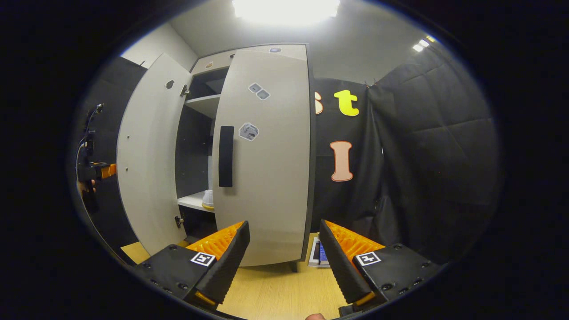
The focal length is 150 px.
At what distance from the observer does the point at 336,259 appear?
0.257ft

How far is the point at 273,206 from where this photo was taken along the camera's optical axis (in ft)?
1.170

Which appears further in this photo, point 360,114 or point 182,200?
point 360,114

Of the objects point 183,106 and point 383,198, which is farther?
point 383,198

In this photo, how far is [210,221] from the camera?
580mm

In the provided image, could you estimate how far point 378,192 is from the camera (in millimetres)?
907

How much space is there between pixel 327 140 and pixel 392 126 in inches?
20.12

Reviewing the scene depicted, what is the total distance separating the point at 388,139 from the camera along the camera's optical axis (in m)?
0.829

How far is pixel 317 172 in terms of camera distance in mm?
968

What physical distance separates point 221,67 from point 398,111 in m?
1.046

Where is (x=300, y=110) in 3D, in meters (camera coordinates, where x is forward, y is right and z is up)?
(0.368, 0.039, 0.165)

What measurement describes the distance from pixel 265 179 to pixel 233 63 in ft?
1.395

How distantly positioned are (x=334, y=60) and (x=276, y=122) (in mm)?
1330

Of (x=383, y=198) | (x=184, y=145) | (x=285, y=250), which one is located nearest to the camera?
(x=285, y=250)

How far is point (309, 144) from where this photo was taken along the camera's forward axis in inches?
14.75

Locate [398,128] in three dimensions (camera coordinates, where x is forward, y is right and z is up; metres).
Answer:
(0.698, 0.748, 0.264)

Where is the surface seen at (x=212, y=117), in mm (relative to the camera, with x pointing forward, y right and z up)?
(638, -385, 272)

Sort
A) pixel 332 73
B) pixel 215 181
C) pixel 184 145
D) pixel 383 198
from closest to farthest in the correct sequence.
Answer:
1. pixel 215 181
2. pixel 184 145
3. pixel 383 198
4. pixel 332 73

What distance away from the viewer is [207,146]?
656mm

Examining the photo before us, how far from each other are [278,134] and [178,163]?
408mm

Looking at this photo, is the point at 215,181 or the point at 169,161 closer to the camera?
the point at 215,181

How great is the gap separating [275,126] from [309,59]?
341 millimetres

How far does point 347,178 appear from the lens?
37.89 inches
